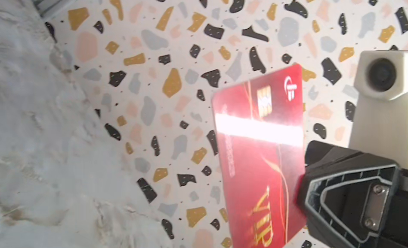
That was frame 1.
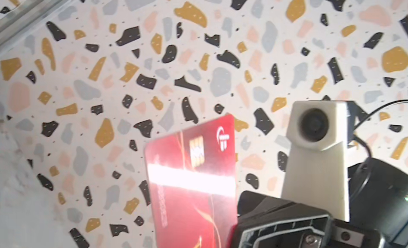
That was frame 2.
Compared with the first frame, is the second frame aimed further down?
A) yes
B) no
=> B
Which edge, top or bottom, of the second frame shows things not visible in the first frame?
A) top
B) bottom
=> A
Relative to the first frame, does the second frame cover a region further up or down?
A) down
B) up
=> B
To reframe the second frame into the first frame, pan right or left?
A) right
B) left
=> B
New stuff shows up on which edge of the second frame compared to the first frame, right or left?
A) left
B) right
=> B
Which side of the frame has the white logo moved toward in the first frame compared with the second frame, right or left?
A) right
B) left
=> A
